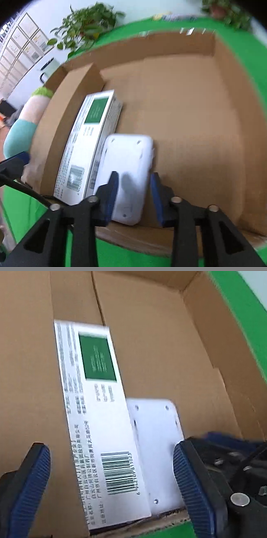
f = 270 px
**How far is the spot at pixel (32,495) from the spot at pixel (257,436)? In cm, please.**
The 3D distance between the spot at pixel (32,495) and the spot at pixel (257,436) comes to 31.7 centimetres.

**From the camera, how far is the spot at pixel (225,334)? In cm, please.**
Judging by eye, the spot at pixel (225,334) is 38.9 centimetres from the camera.

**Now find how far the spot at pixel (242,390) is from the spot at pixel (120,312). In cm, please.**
Measured in 3D, the distance from the spot at pixel (120,312) to the spot at pixel (242,390) is 20.7 centimetres.

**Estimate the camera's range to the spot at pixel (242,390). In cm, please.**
In this image, the depth of the spot at pixel (242,390) is roughly 36.2 centimetres.

